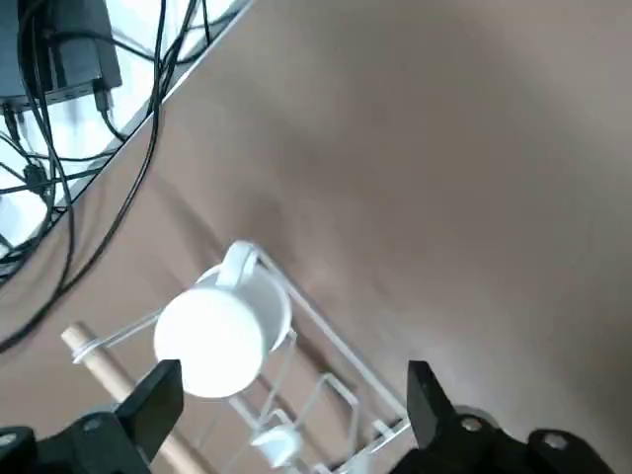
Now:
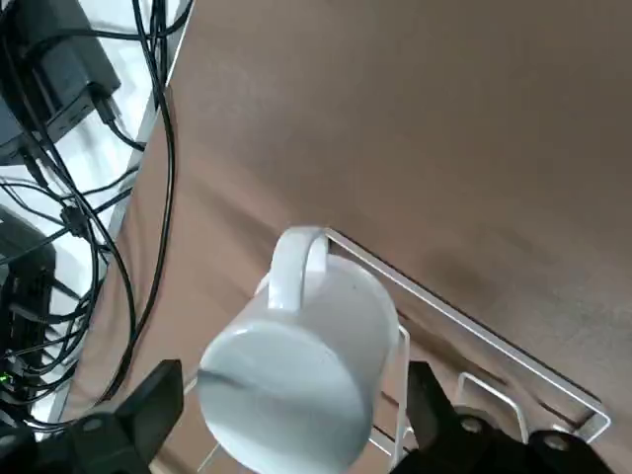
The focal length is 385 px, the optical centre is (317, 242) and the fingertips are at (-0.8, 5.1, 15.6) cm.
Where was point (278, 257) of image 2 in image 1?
[230, 254]
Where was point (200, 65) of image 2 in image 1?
[198, 97]
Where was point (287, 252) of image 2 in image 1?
[236, 253]
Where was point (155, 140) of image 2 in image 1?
[139, 138]
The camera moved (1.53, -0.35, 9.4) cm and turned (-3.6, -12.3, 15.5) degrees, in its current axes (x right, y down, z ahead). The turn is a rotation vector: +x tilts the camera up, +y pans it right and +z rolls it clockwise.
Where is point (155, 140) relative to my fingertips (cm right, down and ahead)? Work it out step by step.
Same point in image 1: (139, 138)
Lens distortion: small
With the camera's turn undone = (139, 138) rotated by (3.6, 12.3, -15.5) degrees = (206, 159)
Shift in x = 206 - 155 = 51 px
Pixels from centre = 206 - 317 = -111 px
Depth = (focal length * move right - pixels from centre * move ahead) / shift = (385 * 1.53 - (-111) * 9.4) / 51 = (589.05 - (-1043.4)) / 51 = 1632.45 / 51 = 32.0 cm
Right of the camera = (x - centre x) * depth / focal length = (155 - 317) * 32.0 / 385 = -13.5 cm
Down from the camera = (y - centre y) * depth / focal length = (140 - 242) * 32.0 / 385 = -8.5 cm
From the fingertips = (right, down, depth) - fingertips = (-13.5, -8.5, 32.0) - (-0.8, 5.1, 15.6) = (-12.7, -13.6, 16.4) cm
Is that point where the fingertips would close? no
